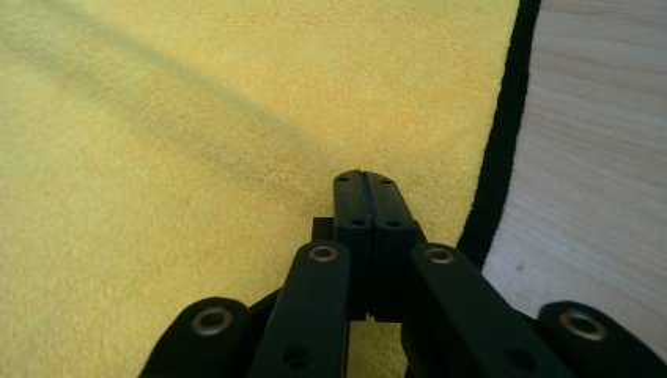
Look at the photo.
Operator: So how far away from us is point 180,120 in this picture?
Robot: ~134 millimeters
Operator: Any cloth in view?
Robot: yep
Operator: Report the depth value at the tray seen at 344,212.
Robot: tray not visible
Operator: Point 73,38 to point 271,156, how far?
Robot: ~110 millimeters
